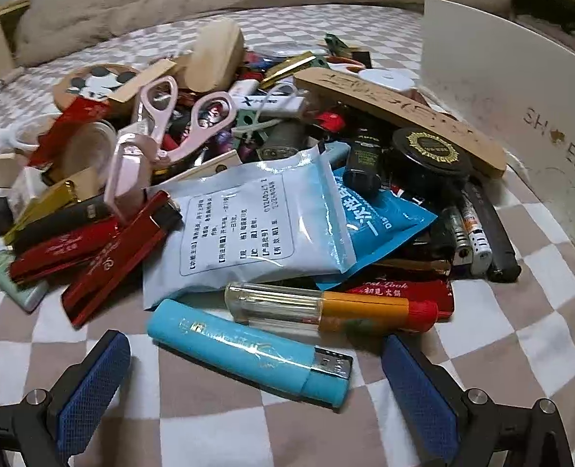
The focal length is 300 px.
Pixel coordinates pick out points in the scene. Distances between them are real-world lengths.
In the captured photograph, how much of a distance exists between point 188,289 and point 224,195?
0.167 ft

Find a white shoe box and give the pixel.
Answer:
(544,142)

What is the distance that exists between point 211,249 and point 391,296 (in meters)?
0.077

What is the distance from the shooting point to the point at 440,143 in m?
0.148

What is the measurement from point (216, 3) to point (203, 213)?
2.941 feet

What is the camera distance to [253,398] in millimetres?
95

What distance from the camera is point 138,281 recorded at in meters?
0.132

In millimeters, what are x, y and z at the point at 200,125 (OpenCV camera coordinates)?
(-59, -76, 190)

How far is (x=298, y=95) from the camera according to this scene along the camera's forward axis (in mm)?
206

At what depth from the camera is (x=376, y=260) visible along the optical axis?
0.387 ft

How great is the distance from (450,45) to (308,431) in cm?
31.7

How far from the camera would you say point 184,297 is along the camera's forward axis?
0.403ft

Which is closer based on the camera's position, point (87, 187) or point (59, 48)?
point (87, 187)

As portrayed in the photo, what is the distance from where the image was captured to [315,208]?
0.124 meters

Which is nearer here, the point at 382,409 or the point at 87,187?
the point at 382,409

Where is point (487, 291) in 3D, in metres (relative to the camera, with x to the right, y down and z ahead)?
(0.101, 0.027, 0.122)

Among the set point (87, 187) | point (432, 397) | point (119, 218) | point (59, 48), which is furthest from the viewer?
point (59, 48)

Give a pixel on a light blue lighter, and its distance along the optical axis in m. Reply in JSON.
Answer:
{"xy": [249, 357], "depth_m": 0.098}

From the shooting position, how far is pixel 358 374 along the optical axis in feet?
0.331
